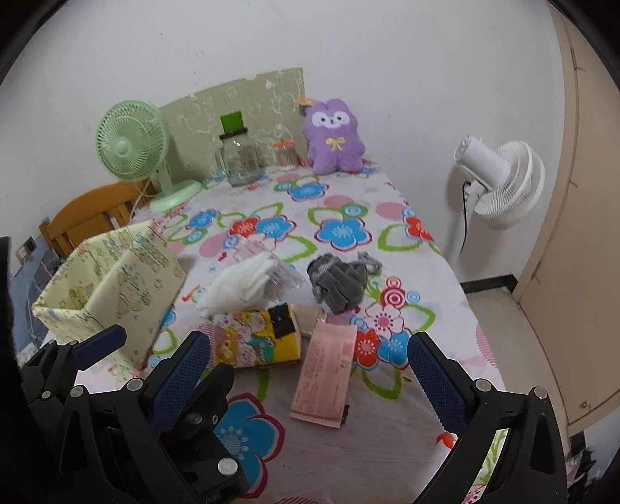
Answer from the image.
### What distance separates the surface at (x=310, y=226) from the camera? Tell me briefly.
14.4 in, roughly.

### Work out whether the surface at (x=265, y=326) or the surface at (x=508, y=273) is the more distant one. Tell me briefly.
The surface at (x=508, y=273) sits farther back.

### Tell me the distance from the viewpoint to the surface at (x=473, y=139). Tell me briefly.
I'd say 17.5 in.

### How far is the surface at (x=269, y=435) from where the picture was taken? Tell me briefly.
5.9 in or so.

### Identify whichever of the surface at (x=204, y=321) and the surface at (x=482, y=183) lies farther from the camera. Tell me briefly.
The surface at (x=482, y=183).

### Let me check the distance from the surface at (x=269, y=435) to the surface at (x=508, y=273). Tell me briefly.
They're about 55.0 in apart.

